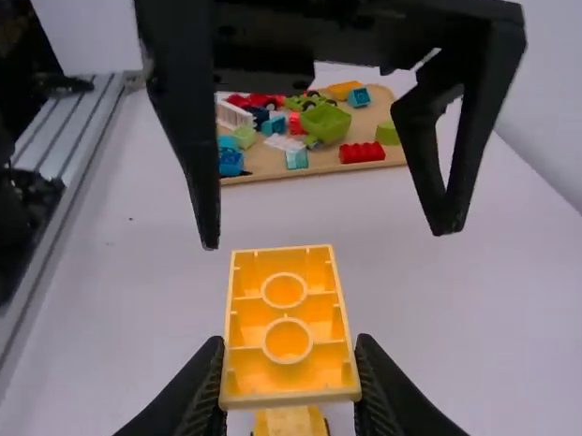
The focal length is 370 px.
Operator: Tell me how far into the scene point [4, 166] sits, measured from the camera. (in centimetres)
Robot: 36.1
Operator: Tell me how far into the scene point [155, 368] sits, measured from the camera. (in centimetres)
Robot: 34.4
Operator: Tell me how far into the scene point [320, 36] sits, measured from the camera. (in centimetres)
Robot: 14.4
Operator: Tell me how far into the scene point [242, 7] sits, measured from the camera. (in centimetres)
Robot: 12.7
Operator: Tell me how far into the scene point [252, 229] sits, measured from the camera. (in centimetres)
Robot: 47.3
Operator: Tell me how far into the scene point [454, 346] sits, measured from the camera. (in centimetres)
Robot: 34.9
Operator: Checking: how far is point [510, 117] from my camera right now in centimetres?
Robot: 61.5
